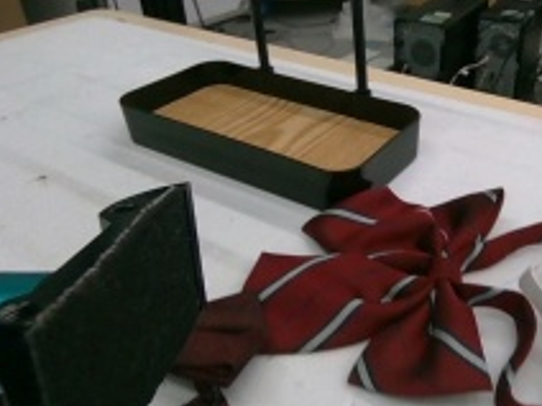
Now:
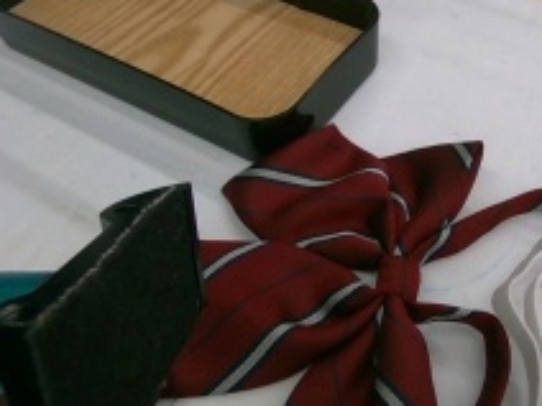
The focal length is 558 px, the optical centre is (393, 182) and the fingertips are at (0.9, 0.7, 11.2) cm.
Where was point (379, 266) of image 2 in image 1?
[431, 267]
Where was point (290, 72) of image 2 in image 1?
[353, 154]
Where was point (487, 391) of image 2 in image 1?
[519, 347]
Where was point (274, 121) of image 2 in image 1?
[347, 172]
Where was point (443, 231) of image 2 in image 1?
[477, 244]
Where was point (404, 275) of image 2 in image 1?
[450, 270]
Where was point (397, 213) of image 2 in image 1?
[441, 237]
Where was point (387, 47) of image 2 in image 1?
[424, 145]
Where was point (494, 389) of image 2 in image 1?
[525, 342]
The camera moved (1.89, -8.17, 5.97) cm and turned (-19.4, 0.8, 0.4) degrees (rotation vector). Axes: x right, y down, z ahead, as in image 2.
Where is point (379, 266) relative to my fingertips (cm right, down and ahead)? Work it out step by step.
Same point in image 1: (431, 267)
Lens distortion: small
Corrected for the turn = (431, 267) rotated by (19.4, -0.8, -0.4) degrees = (423, 76)
Disparity in y = 76 - 266 = -190 px
Pixels from centre = 76 - 182 = -106 px
Depth = (focal length · move down - pixels from centre · move ahead) / disparity = (558 · (-8.17) - (-106) · 5.97) / (-190) = (-4558.86 - (-632.82)) / (-190) = -3926.04 / (-190) = 20.7 cm
Right of the camera = (x - centre x) · depth / focal length = (379 - 393) · 20.7 / 558 = -0.5 cm
Down from the camera = (y - centre y) · depth / focal length = (266 - 182) · 20.7 / 558 = 3.1 cm
From the fingertips = (right, down, depth) - fingertips = (-0.5, 3.1, 20.7) - (0.9, 0.7, 11.2) = (-1.4, 2.4, 9.5) cm
Between the fingers? no
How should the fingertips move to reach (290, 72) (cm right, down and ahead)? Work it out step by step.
Same point in image 1: (353, 154)
Lens distortion: small
Corrected for the turn = (353, 154) rotated by (19.4, -0.8, -0.4) degrees = (341, -46)
Disparity in y = -46 - 72 = -118 px
Pixels from centre = -46 - 182 = -228 px
Depth = (focal length · move down - pixels from centre · move ahead) / disparity = (558 · (-8.17) - (-228) · 5.97) / (-118) = (-4558.86 - (-1361.16)) / (-118) = -3197.7 / (-118) = 27.1 cm
Right of the camera = (x - centre x) · depth / focal length = (290 - 393) · 27.1 / 558 = -5.0 cm
Down from the camera = (y - centre y) · depth / focal length = (72 - 182) · 27.1 / 558 = -5.3 cm
From the fingertips = (right, down, depth) - fingertips = (-5.0, -5.3, 27.1) - (0.9, 0.7, 11.2) = (-5.9, -6.0, 15.9) cm
Between the fingers? no
